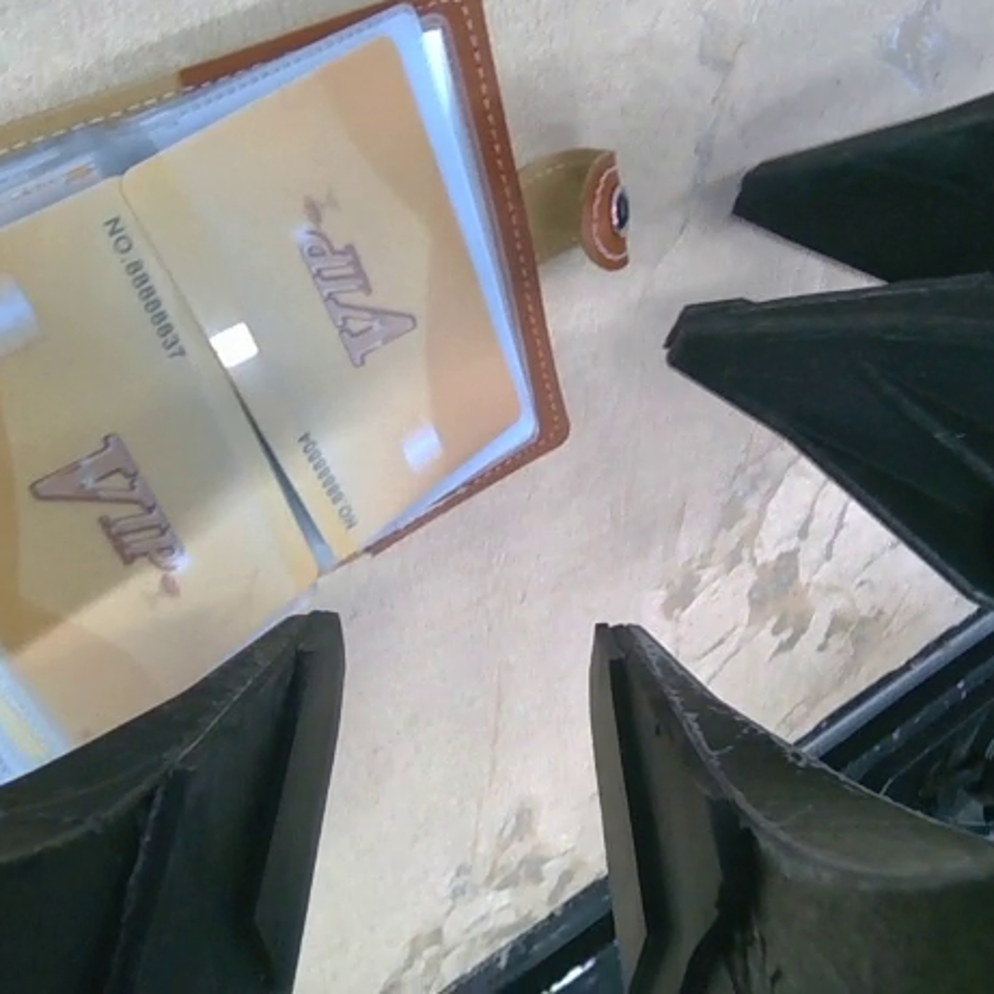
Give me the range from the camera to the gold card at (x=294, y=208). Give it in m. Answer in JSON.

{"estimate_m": 0.158}

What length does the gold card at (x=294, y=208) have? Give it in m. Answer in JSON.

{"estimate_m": 0.082}

